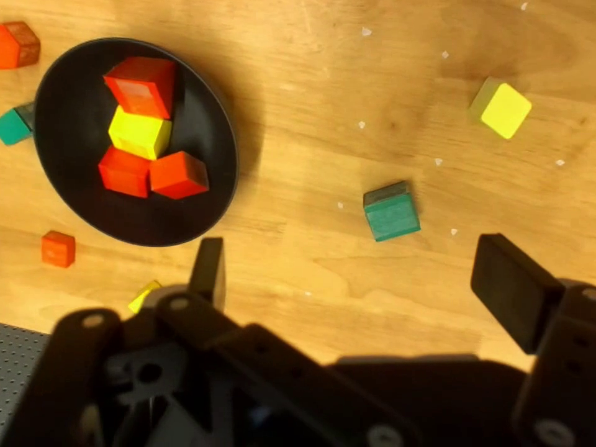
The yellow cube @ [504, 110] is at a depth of 33 centimetres.
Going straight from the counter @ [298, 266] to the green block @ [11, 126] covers 30 centimetres.
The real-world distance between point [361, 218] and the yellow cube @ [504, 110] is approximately 15 centimetres.
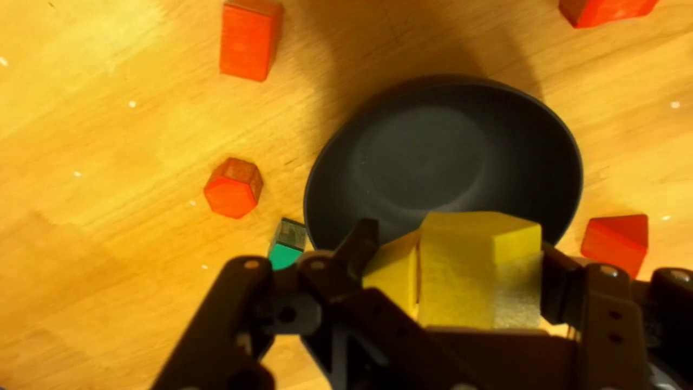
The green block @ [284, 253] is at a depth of 30 centimetres.
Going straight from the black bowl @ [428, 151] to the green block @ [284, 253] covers 13 centimetres.
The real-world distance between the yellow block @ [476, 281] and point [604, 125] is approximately 23 centimetres.
